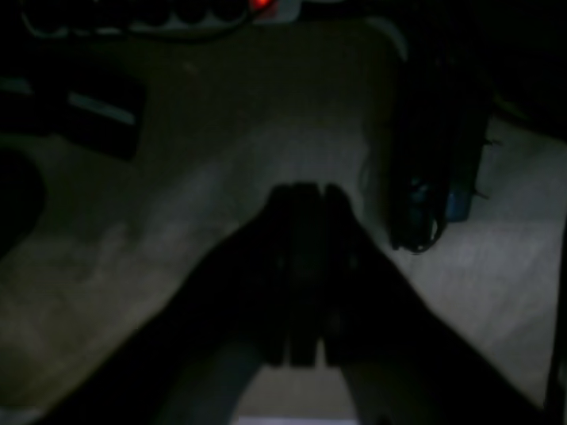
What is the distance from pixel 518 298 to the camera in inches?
29.67

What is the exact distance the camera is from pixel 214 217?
0.711m

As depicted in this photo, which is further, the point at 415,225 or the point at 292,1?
the point at 415,225

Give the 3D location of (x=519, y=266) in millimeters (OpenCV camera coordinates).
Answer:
(402, 93, 717)

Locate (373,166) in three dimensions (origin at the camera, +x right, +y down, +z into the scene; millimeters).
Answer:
(133, -68, 638)

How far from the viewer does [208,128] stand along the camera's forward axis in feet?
2.062

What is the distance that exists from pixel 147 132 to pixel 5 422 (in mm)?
935

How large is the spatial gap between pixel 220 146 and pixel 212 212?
118mm

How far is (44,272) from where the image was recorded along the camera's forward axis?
813mm

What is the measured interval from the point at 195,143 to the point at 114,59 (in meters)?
0.149

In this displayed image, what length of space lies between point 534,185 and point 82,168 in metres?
0.689

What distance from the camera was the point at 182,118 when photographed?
2.049ft

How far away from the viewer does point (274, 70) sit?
1.894 ft

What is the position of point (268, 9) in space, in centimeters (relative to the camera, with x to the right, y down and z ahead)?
(-1.5, -21.2, 46.5)

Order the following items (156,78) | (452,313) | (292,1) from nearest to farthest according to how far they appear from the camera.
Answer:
(292,1), (156,78), (452,313)

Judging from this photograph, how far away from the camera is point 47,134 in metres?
0.621

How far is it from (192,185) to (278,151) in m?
0.149

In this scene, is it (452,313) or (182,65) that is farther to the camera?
(452,313)

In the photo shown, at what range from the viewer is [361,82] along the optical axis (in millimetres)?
575

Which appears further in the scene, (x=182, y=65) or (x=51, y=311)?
(x=51, y=311)

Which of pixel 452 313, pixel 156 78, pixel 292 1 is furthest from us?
pixel 452 313

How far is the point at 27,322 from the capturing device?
89.5 centimetres

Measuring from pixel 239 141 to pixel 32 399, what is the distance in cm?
89.4
